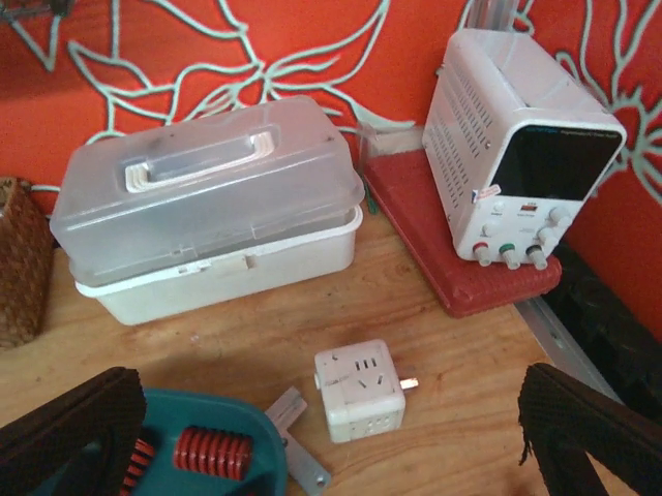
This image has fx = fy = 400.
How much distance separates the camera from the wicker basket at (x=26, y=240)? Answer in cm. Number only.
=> 41.8
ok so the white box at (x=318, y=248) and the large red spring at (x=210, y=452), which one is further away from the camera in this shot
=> white box
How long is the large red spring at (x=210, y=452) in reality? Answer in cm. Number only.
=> 5.6
